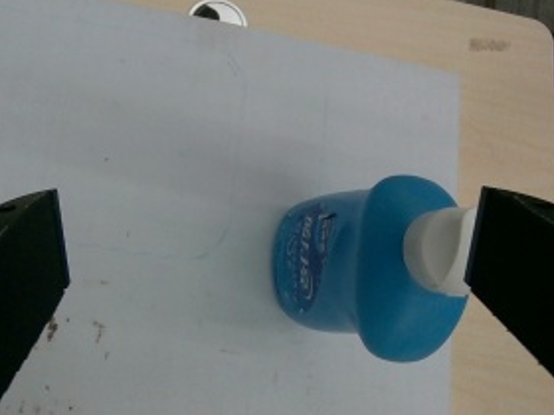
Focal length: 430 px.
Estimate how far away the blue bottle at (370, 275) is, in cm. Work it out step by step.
Actual size ~ 7.1 cm
Opposite edges: (370, 190), (370, 350)
Apparent size = 350 - 190 = 160 px
Distance = focal length * actual size / apparent size = 430 * 7.1 / 160 = 19.1 cm
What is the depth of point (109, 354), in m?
0.309
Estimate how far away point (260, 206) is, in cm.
34.6
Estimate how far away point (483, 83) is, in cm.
42.0
